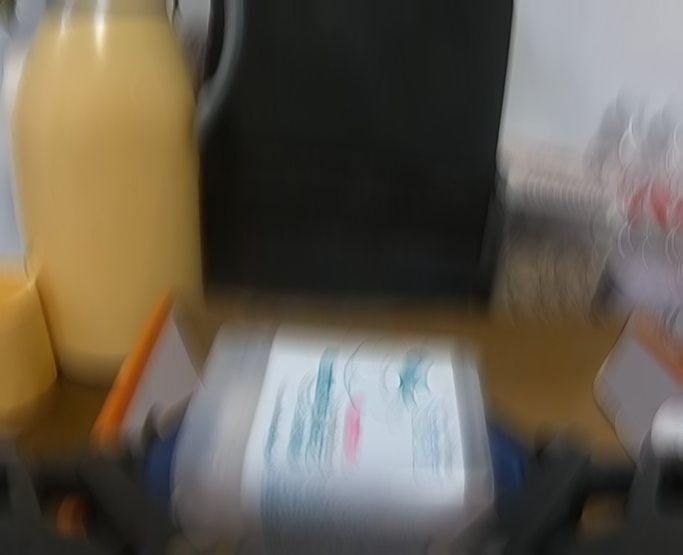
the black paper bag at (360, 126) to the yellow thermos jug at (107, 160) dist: 205 mm
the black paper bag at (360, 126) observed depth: 394 mm
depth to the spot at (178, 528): 65 mm
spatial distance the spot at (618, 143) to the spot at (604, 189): 151 mm
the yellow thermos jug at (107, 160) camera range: 273 mm
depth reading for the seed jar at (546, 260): 403 mm
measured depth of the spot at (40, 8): 458 mm
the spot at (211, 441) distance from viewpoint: 100 mm
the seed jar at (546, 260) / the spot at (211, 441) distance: 369 mm
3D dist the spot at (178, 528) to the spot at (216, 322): 236 mm
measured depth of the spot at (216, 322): 294 mm
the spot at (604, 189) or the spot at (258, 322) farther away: the spot at (604, 189)
